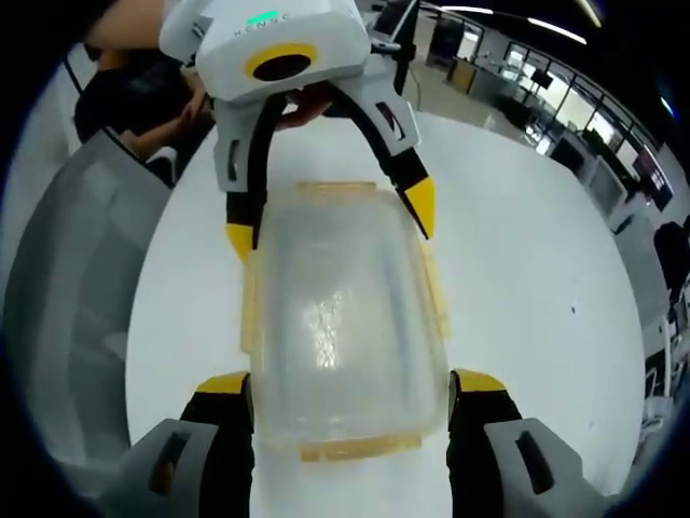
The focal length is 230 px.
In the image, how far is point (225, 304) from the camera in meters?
0.188

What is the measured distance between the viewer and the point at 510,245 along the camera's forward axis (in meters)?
0.260

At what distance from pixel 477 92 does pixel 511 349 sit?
4.888 m

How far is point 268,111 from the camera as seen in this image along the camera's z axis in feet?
0.363

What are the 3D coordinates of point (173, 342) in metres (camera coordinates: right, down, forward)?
(-0.169, 0.074, 0.161)

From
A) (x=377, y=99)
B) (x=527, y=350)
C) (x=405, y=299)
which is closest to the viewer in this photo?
(x=377, y=99)

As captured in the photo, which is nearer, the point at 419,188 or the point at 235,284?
the point at 419,188

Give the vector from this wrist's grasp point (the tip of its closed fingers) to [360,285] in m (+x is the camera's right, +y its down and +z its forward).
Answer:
(-0.003, -0.040, 0.042)

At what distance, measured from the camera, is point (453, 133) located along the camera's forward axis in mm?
405

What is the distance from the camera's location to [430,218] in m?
0.148

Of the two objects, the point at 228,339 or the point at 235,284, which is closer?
the point at 228,339

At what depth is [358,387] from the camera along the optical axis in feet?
0.434

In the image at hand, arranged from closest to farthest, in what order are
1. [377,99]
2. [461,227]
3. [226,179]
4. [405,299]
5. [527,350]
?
[377,99], [226,179], [405,299], [527,350], [461,227]

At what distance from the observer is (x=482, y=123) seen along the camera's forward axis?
2394 millimetres

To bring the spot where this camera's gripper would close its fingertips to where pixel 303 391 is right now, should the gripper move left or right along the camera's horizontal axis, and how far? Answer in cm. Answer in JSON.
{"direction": "left", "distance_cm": 4.1}

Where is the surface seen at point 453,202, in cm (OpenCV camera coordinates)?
(14.4, -8.7, 28.3)

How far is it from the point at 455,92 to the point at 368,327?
15.744 ft

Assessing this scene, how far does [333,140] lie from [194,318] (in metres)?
0.315

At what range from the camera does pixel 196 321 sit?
17.6 cm

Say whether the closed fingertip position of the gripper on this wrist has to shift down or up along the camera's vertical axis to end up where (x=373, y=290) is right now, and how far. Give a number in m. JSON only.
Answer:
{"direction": "up", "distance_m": 0.037}

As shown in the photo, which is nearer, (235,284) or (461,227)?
(235,284)

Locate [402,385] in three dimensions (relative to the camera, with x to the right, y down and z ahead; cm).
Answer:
(3.5, 7.9, 13.2)

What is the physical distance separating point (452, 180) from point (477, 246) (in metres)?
0.122

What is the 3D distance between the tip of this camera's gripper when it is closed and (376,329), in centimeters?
2.9

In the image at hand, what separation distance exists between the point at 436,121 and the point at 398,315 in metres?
0.485

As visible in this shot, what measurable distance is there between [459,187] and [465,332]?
22.0 cm

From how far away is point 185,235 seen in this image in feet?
0.715
